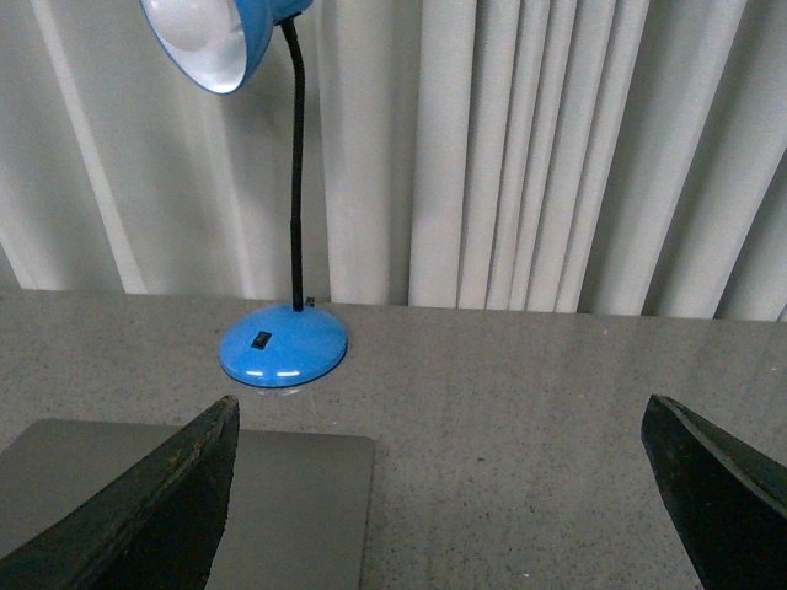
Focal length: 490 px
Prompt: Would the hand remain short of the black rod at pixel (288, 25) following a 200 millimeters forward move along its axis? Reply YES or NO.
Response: YES

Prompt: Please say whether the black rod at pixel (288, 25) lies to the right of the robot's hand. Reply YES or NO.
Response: NO

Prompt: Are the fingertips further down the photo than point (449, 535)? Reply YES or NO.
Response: NO

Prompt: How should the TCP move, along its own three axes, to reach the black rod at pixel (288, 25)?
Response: left 101 millimeters, up 66 millimeters and forward 403 millimeters

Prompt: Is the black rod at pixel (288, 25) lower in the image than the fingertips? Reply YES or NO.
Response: NO

